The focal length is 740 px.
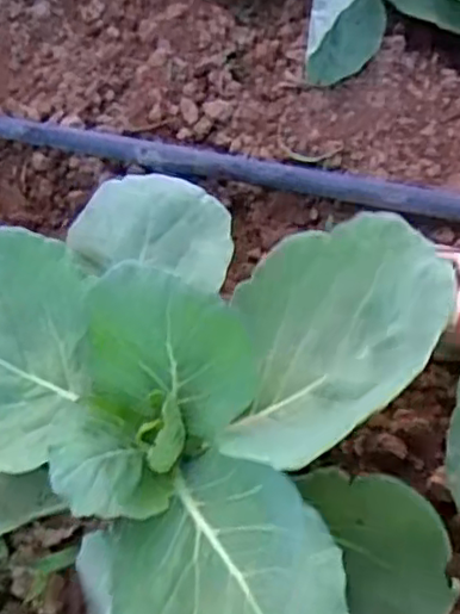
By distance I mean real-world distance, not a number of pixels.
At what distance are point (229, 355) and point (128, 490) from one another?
9.5 cm

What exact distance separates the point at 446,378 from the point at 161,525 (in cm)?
24.4

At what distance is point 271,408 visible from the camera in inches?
18.55

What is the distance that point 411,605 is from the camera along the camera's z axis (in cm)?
45.3

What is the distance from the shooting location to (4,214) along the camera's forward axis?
666mm

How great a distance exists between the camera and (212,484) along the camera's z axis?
1.509 ft

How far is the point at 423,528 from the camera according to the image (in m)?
0.451

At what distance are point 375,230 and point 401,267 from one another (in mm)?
32

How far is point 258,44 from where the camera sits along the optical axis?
0.720 metres

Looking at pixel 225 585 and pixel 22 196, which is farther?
pixel 22 196

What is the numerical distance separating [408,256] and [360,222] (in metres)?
0.043

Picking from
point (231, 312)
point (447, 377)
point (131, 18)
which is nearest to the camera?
point (231, 312)

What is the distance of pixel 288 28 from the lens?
0.739 metres

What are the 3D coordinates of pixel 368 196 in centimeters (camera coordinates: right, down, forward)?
(11.7, -9.4, 62.4)

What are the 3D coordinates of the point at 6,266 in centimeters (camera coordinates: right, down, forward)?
(-15.5, -2.8, 50.4)

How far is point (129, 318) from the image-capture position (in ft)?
1.471

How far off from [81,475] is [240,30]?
49.2cm

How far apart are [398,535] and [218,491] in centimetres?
11.1

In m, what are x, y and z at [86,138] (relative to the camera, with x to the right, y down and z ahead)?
(-0.128, -0.150, 0.645)

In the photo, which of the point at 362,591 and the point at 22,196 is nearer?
the point at 362,591

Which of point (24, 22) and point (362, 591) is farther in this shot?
point (24, 22)

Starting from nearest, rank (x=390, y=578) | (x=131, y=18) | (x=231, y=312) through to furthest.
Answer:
(x=231, y=312), (x=390, y=578), (x=131, y=18)

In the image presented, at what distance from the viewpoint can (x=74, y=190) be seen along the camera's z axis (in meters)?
0.666
